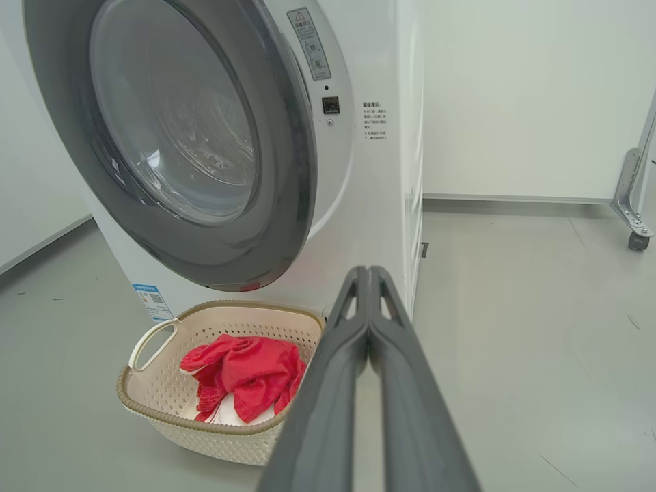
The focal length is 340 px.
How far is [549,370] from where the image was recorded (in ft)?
1.885

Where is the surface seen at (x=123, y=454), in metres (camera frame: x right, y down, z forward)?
(-0.341, 0.347, 0.551)

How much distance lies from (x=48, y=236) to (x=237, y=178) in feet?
3.501

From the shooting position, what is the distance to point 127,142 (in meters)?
0.571

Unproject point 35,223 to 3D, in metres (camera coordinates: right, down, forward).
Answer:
(-0.980, -0.073, 1.184)

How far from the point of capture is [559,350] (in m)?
0.608

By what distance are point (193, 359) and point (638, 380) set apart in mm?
760

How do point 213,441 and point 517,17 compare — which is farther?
point 517,17

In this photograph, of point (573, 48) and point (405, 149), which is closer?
point (405, 149)

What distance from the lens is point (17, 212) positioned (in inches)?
44.26

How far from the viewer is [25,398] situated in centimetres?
68.4

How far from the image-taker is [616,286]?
73.3 centimetres

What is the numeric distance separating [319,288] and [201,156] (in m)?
0.289

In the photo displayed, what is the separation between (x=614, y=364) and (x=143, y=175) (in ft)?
2.938

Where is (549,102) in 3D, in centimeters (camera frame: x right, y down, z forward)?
(57.8, -37.6, 85.1)

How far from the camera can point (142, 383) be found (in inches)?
20.21

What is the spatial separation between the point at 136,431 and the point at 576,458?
719mm

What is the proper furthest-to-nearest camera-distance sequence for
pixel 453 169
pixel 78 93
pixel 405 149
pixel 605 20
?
pixel 453 169, pixel 605 20, pixel 78 93, pixel 405 149

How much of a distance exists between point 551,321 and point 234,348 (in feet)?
2.110

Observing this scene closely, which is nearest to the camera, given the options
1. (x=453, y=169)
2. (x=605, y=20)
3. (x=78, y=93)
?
(x=78, y=93)

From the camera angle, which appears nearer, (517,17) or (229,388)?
(229,388)

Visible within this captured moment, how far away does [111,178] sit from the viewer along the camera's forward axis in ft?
1.845

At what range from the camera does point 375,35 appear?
38.2 cm
